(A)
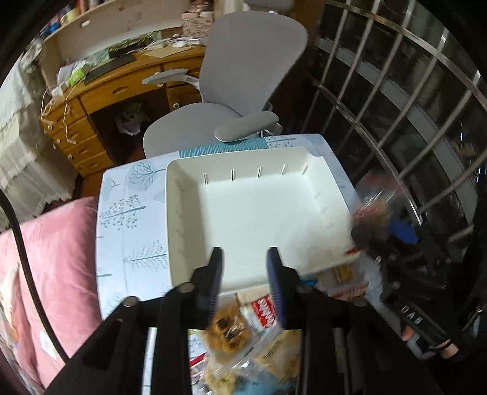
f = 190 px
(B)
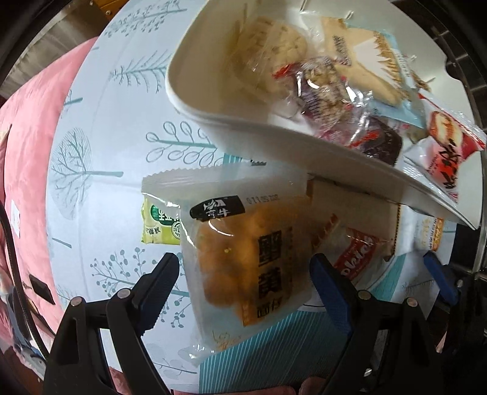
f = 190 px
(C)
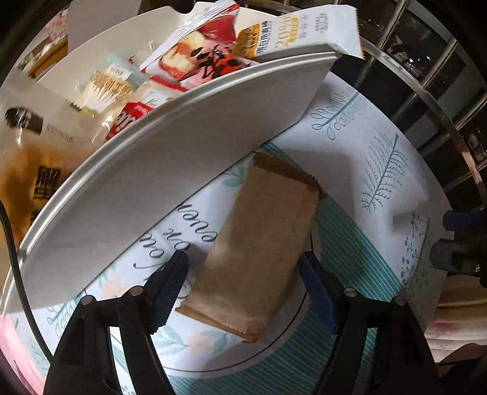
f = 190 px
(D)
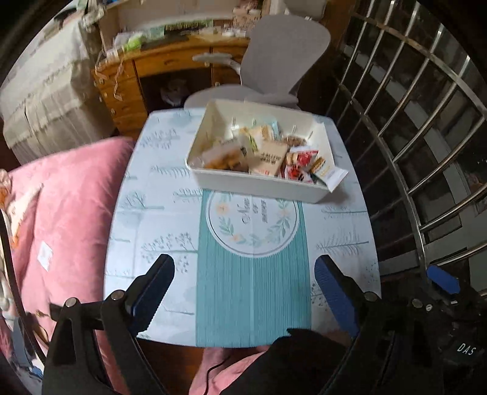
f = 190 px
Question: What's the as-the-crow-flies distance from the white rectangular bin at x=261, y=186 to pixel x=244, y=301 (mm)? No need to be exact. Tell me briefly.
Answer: About 232 millimeters.

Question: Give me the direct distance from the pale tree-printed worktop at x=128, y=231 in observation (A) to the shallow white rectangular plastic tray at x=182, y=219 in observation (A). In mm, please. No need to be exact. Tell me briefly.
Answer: 132 millimeters or so.

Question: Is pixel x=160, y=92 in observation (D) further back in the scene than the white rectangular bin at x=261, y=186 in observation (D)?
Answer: Yes

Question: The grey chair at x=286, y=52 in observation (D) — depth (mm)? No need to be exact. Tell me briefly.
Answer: The camera is 604 millimeters from the grey chair at x=286, y=52 in observation (D).

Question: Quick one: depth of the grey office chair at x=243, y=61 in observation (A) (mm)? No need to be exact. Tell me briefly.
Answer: It's about 553 millimeters away.

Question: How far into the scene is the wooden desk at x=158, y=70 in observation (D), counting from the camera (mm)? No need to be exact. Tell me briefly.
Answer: Looks like 857 millimeters.

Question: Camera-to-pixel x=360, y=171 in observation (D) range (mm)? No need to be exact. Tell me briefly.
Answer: 635 millimeters.

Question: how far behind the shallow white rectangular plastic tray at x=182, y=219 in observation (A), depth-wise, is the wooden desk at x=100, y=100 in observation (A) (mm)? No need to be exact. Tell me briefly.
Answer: The wooden desk at x=100, y=100 in observation (A) sits 300 millimeters further back.

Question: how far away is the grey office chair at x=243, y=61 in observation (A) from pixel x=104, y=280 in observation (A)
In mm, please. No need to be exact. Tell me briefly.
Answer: Just about 805 millimeters.

